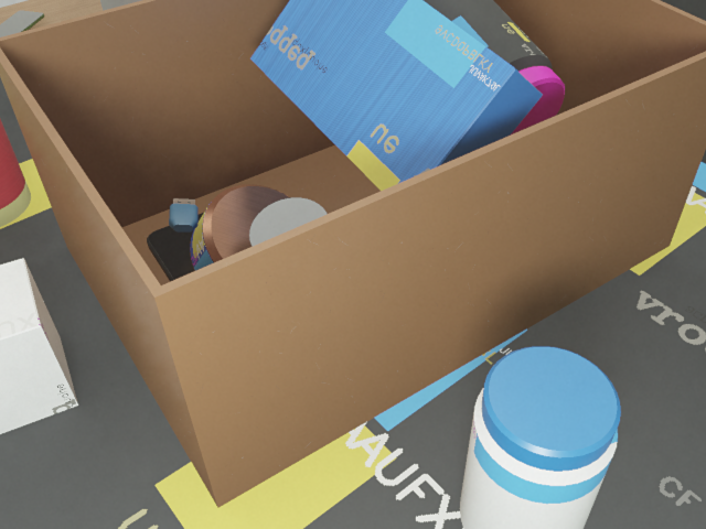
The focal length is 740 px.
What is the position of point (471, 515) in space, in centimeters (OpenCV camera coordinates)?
(6.0, 12.8, 37.6)

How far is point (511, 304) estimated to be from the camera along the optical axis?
471mm

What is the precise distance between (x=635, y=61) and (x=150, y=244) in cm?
37.4

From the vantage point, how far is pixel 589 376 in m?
0.335

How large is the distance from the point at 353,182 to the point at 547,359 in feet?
1.029

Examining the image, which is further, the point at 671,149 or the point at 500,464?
the point at 671,149

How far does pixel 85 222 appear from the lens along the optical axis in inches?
15.63

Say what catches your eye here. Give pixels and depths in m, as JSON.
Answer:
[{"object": "box", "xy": [393, 83], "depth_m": 0.437}, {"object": "plug", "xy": [183, 215], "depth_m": 0.483}, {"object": "jar", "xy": [538, 442], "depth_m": 0.311}]

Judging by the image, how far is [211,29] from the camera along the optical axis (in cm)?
52.8

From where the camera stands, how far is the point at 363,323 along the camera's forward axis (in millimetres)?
390

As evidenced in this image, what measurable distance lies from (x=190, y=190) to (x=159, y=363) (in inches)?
10.04

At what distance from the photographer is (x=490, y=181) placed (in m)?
0.379

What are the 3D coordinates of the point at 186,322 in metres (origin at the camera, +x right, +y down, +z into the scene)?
(-0.070, 0.024, 0.316)

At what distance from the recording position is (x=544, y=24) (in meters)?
0.574

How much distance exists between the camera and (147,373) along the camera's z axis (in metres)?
0.444

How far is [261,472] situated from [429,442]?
0.100m

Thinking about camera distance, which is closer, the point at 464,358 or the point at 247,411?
the point at 247,411
